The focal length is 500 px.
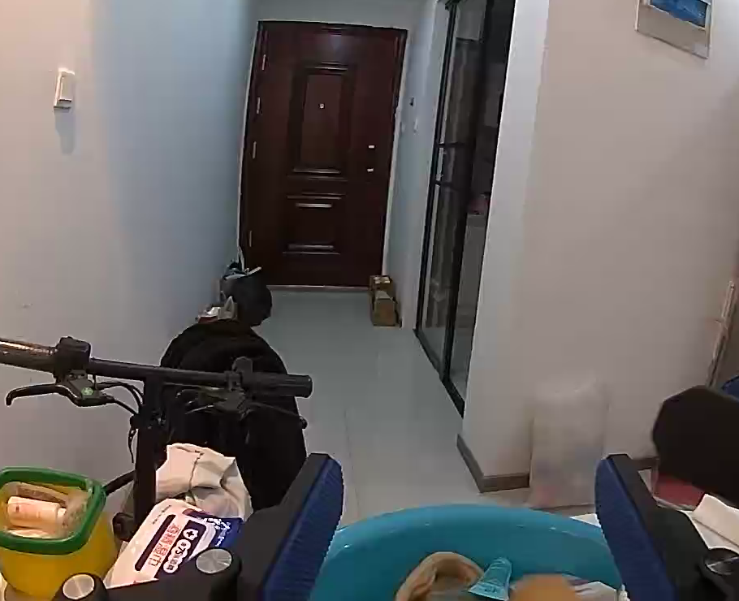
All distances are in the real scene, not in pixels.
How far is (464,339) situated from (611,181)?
1.169 m

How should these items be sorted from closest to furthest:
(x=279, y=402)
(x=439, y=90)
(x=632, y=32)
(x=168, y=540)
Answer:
(x=168, y=540)
(x=279, y=402)
(x=632, y=32)
(x=439, y=90)

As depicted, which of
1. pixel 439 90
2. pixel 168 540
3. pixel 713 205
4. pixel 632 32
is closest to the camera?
pixel 168 540

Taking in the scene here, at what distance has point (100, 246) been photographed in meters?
1.321

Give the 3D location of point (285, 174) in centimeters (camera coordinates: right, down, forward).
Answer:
(-69.1, -99.7, 386.9)

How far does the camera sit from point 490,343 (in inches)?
65.59

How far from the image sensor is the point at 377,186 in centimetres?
396.5

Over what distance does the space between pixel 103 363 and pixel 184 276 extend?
6.042 feet

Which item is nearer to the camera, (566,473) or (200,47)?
(566,473)

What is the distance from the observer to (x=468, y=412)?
1870 millimetres

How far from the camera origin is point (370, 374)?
265.1 centimetres

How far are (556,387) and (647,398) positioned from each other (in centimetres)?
39.9

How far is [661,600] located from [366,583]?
1.065 feet

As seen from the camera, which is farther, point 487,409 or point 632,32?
point 487,409

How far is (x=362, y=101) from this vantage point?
3770mm

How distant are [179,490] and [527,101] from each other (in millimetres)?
1373

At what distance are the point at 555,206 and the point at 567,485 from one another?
92.2 cm

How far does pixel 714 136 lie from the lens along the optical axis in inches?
53.82

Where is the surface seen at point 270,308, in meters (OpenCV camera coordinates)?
(-0.696, 0.048, 3.439)

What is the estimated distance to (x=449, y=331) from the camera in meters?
2.562

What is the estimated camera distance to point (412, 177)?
327.0 cm

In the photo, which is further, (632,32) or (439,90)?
(439,90)

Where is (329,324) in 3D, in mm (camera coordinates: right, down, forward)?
(-274, 159, 3380)
